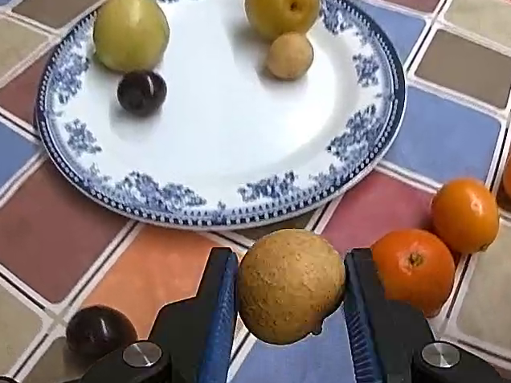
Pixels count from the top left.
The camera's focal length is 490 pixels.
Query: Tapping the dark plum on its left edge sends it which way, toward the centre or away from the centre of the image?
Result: toward the centre
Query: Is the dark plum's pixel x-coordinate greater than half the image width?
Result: no
